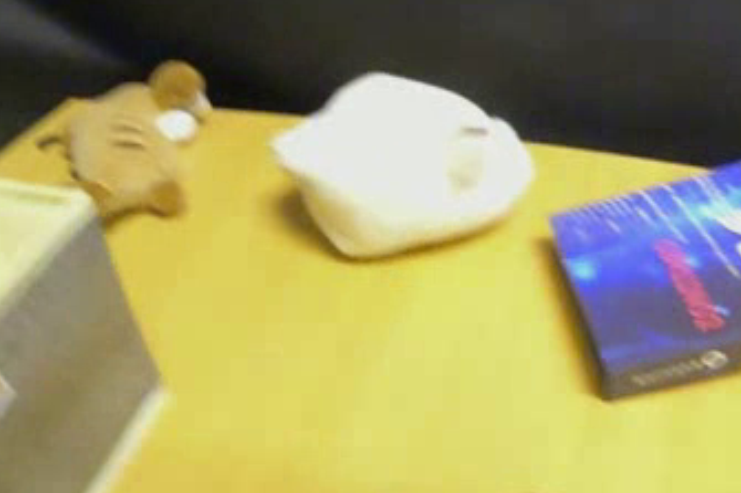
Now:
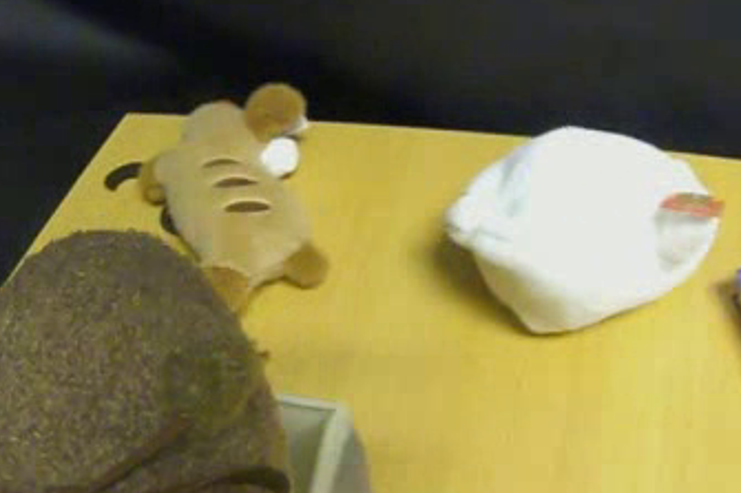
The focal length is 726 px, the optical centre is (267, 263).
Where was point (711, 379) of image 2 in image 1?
[512, 306]
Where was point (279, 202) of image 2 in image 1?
[156, 146]
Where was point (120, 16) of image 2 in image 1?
[77, 14]
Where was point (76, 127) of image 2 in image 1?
[31, 114]
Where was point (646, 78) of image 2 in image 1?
[514, 75]
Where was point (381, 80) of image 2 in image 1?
[282, 73]
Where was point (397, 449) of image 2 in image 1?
[192, 342]
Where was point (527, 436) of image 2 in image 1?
[314, 335]
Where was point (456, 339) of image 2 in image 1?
[276, 260]
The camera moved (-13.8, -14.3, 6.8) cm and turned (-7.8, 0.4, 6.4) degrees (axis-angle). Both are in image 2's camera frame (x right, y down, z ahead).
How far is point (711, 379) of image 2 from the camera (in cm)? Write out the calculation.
In image 1: (512, 306)
Lens distortion: too large to triangulate
Depth by eye ≈ 42.9 cm
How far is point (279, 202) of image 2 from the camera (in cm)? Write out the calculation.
In image 1: (156, 146)
Lens distortion: too large to triangulate
Depth by eye ≈ 56.6 cm
